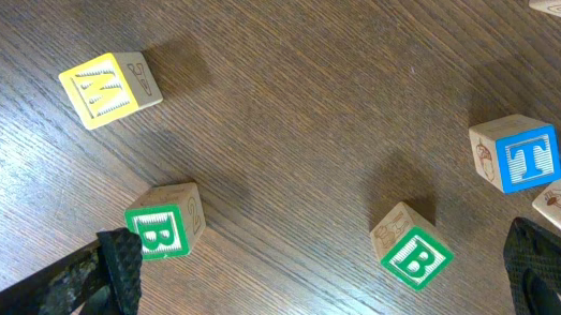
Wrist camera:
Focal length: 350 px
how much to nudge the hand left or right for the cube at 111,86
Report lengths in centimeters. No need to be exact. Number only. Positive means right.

-10

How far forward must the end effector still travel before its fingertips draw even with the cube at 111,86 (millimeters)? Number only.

87

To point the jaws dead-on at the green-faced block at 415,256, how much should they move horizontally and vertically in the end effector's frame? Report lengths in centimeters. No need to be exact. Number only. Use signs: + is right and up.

6, -7

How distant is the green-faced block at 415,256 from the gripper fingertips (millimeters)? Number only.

114

